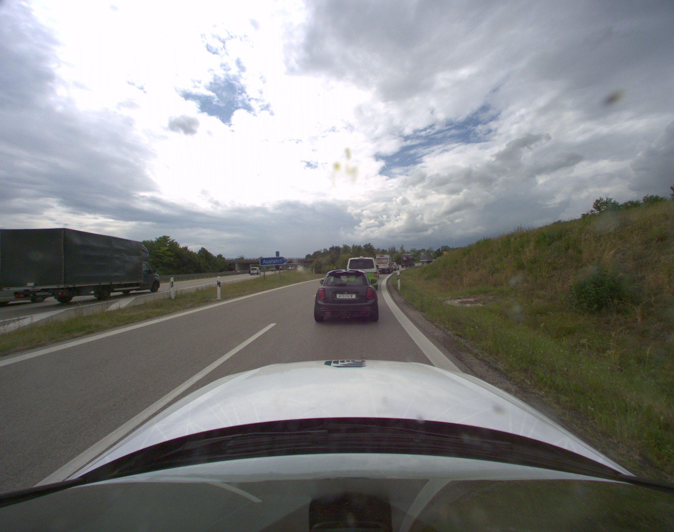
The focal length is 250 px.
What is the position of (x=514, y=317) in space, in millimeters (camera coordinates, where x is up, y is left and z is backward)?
(-1489, -4885, -7130)

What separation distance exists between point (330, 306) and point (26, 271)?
11.7 metres

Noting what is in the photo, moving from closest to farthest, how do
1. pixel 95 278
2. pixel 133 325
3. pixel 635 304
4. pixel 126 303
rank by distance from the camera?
pixel 635 304
pixel 133 325
pixel 126 303
pixel 95 278

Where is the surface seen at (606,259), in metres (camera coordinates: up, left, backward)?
(0.15, -7.87, -7.50)

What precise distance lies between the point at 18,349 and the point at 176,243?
84.0 meters

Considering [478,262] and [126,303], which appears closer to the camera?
[126,303]

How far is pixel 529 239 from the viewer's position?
42.4ft

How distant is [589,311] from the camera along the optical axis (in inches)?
245

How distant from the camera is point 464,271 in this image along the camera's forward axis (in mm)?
16129

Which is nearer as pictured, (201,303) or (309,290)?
(201,303)

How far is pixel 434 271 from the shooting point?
2404 cm

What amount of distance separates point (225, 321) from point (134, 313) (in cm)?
332

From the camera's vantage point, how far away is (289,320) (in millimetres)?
7164

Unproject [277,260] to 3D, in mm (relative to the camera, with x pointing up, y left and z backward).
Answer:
(465, 7763, -30694)

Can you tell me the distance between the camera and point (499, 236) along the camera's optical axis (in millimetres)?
18098

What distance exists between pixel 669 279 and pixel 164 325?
39.0 ft

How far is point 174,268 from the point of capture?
243ft

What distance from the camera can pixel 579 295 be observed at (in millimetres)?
6315

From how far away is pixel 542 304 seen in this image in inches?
283

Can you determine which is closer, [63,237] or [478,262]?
[63,237]

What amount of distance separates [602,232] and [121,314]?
1629cm

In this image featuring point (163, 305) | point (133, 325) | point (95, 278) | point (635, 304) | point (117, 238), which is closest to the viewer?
point (635, 304)

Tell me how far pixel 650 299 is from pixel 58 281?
62.8ft
